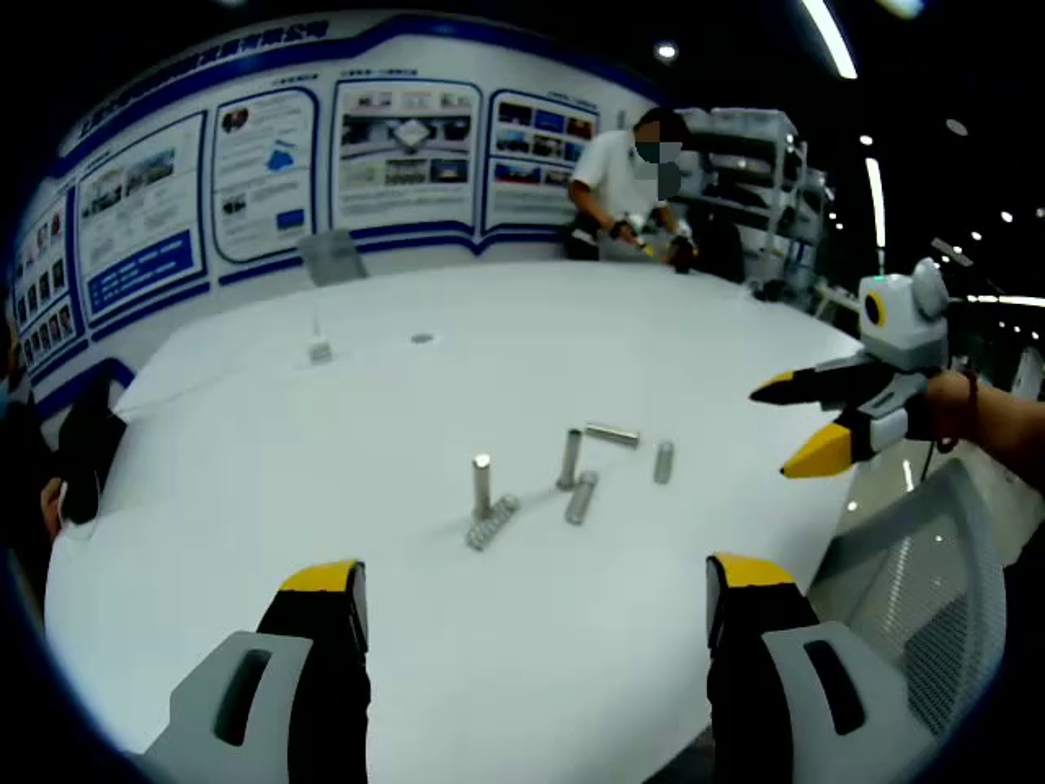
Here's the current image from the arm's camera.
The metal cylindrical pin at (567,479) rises 56 millimeters from the work surface.
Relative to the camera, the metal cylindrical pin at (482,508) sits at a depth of 256 millimeters.
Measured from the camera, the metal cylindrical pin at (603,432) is 359 millimeters away.
